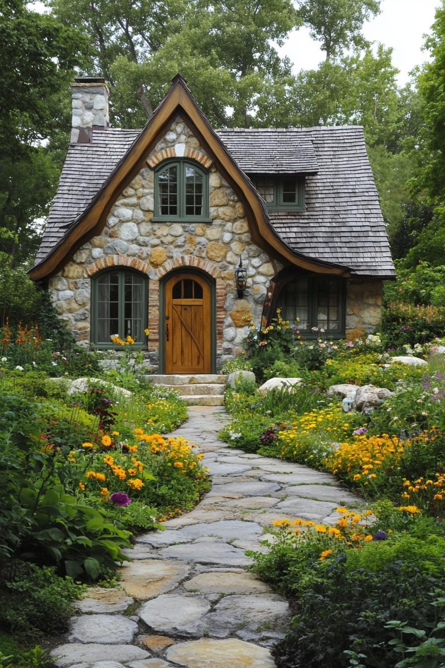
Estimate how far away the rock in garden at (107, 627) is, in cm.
335.2
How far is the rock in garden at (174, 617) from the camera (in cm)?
356.2
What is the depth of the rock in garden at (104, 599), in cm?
371.3
